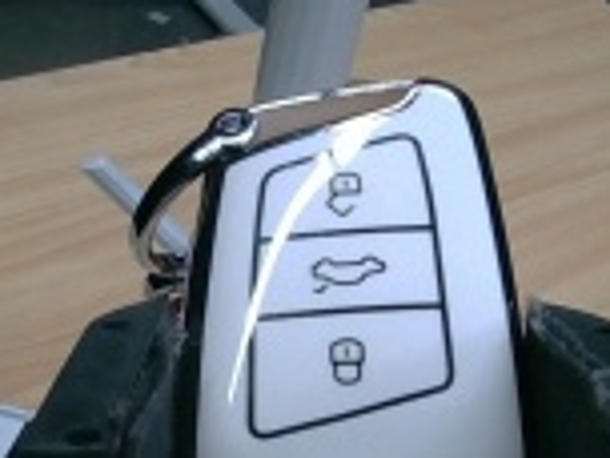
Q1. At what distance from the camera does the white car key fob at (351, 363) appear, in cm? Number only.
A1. 10.4

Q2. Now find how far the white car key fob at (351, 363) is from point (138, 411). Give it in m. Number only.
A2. 0.032

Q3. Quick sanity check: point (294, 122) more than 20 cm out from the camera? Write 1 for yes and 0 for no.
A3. 0

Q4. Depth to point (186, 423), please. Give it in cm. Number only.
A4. 9.9

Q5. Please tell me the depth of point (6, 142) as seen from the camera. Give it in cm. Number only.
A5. 40.0

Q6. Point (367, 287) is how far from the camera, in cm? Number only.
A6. 11.6

